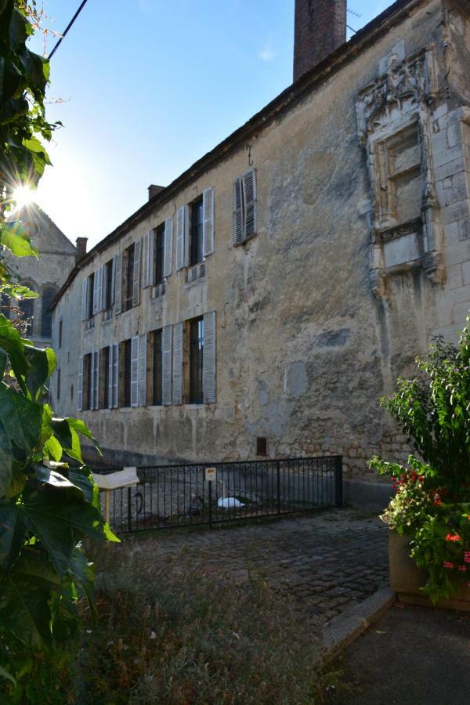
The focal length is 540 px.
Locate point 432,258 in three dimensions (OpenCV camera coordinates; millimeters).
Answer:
(3020, -1441, 8258)

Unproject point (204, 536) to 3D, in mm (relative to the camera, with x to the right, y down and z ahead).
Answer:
(-424, 2526, 7406)

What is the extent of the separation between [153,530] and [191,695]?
5522mm

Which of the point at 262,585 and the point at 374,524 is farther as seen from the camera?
the point at 374,524

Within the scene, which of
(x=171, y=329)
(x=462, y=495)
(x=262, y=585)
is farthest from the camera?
(x=171, y=329)

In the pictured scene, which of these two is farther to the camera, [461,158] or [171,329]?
[171,329]

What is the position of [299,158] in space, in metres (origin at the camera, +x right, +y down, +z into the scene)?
(1.34, -4.01, 11.18)

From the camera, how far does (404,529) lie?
4.35 meters

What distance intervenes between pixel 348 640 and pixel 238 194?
35.7ft

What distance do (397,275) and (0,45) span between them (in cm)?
826

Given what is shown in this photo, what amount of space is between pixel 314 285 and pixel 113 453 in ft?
34.7

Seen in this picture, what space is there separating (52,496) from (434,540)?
11.7ft

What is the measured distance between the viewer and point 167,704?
7.11 ft

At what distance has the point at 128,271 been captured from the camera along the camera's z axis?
18.7 m

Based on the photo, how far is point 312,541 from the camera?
22.7 feet

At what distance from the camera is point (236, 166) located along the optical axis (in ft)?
43.3

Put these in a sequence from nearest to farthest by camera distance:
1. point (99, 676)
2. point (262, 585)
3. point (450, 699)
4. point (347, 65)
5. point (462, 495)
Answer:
point (99, 676) < point (450, 699) < point (262, 585) < point (462, 495) < point (347, 65)

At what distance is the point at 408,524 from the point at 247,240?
9.08 metres

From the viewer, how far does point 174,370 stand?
579 inches

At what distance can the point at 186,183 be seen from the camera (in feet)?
49.4

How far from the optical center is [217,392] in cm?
1296

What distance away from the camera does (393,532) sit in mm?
4496
